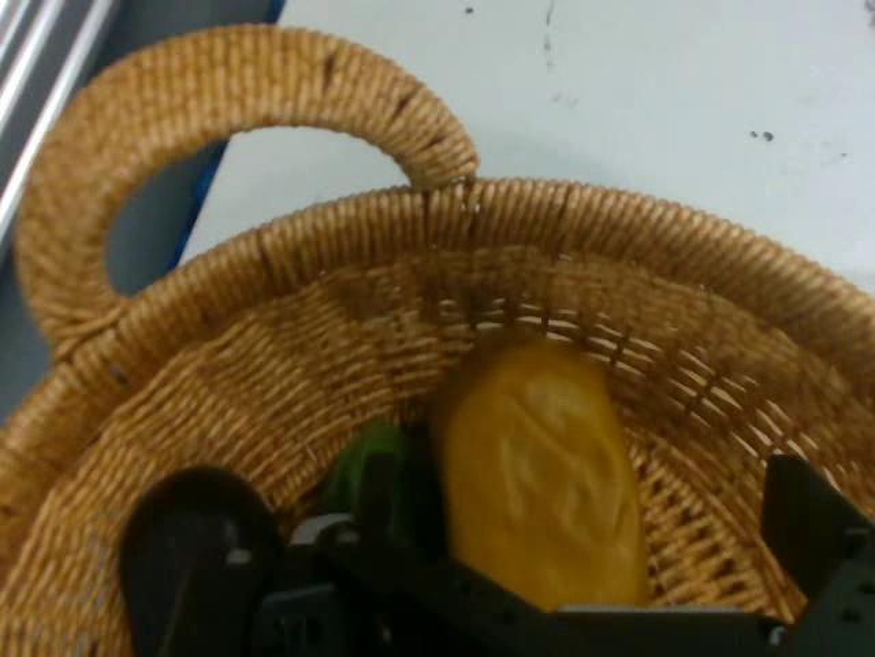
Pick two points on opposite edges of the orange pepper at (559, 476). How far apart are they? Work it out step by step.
Real size ≈ 4.5 cm
Opposite edges: (443, 490), (632, 468)
Size in the image = √((632 − 443)² + (490 − 468)²) = 190 px
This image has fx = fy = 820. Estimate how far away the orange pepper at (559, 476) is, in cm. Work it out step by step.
Distance = focal length × real size / size in the image = 820 × 4.5 / 190 = 19.4 cm
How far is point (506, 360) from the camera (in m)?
0.203
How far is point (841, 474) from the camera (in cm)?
21.3
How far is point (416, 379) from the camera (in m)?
0.242
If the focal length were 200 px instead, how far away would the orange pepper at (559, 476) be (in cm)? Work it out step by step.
Distance = focal length × real size / size in the image = 200 × 4.5 / 190 = 4.7 cm
